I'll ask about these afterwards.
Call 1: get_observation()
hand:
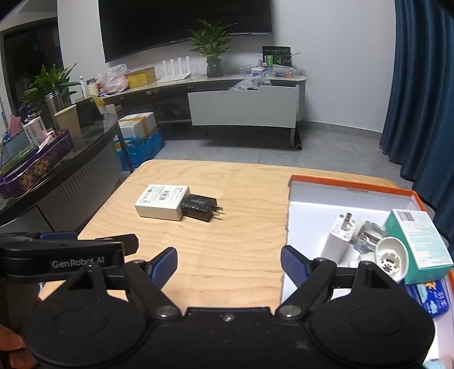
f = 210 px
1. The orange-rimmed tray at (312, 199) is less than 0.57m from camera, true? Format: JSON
{"estimate": true}
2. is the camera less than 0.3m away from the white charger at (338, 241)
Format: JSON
{"estimate": true}
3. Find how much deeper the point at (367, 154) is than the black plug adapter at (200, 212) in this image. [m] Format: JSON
{"estimate_m": 0.898}
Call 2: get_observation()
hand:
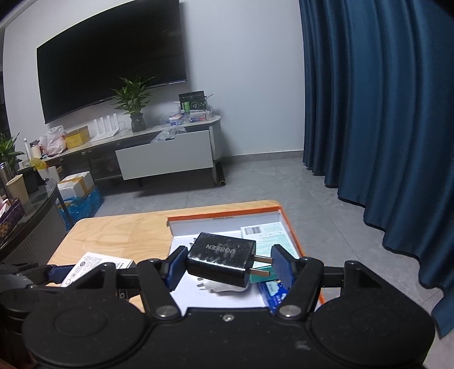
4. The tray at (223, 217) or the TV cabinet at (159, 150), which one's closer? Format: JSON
{"estimate": "tray"}
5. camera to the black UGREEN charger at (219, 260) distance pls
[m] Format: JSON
{"estimate_m": 0.125}
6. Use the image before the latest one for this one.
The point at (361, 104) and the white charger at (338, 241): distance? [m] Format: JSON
{"estimate_m": 1.556}
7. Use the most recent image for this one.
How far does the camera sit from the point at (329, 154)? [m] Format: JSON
{"estimate_m": 1.229}
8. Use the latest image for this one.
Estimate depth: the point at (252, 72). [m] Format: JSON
{"estimate_m": 1.374}
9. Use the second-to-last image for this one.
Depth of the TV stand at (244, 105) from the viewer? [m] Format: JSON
{"estimate_m": 1.029}
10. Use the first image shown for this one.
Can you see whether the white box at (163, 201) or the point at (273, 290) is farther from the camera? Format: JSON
{"estimate": "white box at (163, 201)"}
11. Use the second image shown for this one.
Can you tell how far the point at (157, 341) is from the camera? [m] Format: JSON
{"estimate_m": 0.043}
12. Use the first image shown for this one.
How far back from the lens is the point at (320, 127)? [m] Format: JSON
{"estimate_m": 1.463}
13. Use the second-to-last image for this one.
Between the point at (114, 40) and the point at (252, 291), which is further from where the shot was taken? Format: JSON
{"estimate": "point at (114, 40)"}
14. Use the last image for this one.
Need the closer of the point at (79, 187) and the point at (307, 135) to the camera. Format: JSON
{"estimate": "point at (79, 187)"}
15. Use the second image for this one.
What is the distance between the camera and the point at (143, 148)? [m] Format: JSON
{"estimate_m": 1.138}
